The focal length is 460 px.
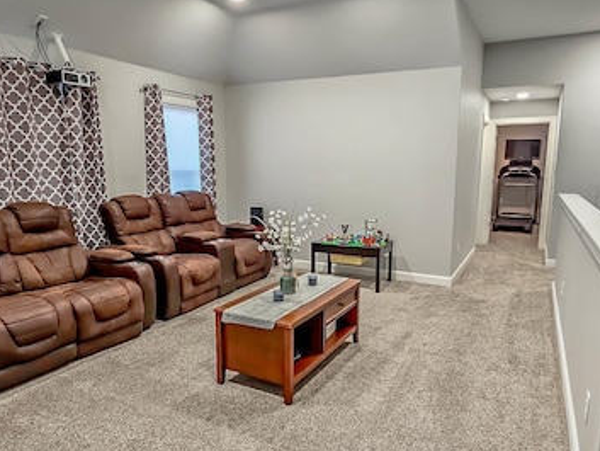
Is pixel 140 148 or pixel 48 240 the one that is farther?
pixel 140 148

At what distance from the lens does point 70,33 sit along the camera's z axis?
4165 mm

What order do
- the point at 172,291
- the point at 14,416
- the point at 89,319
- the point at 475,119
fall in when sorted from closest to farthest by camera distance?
the point at 14,416 < the point at 89,319 < the point at 172,291 < the point at 475,119

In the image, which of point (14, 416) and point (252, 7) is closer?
point (14, 416)

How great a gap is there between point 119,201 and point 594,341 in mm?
4104

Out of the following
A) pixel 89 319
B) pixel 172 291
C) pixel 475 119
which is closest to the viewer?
pixel 89 319

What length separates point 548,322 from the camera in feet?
13.3

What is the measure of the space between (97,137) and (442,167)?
142 inches

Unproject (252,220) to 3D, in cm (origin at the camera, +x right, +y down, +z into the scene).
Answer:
(-64, -7, 615)

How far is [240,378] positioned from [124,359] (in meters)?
0.90

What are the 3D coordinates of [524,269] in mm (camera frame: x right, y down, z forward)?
(2942, 583, 6109)

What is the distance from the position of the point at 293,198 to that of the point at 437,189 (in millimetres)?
1863

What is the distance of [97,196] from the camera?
4.61m

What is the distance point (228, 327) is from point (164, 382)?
56 cm

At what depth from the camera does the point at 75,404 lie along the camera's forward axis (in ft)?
8.70

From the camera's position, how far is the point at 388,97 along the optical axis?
530cm

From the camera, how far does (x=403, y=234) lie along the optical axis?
5.42 meters

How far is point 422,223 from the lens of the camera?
530 cm

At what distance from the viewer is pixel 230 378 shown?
2.99 m

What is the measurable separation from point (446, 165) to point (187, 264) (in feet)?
9.62

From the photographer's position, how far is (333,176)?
5761 mm

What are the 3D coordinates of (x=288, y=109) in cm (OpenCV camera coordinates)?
(-16, -147, 593)

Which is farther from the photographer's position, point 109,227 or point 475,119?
point 475,119
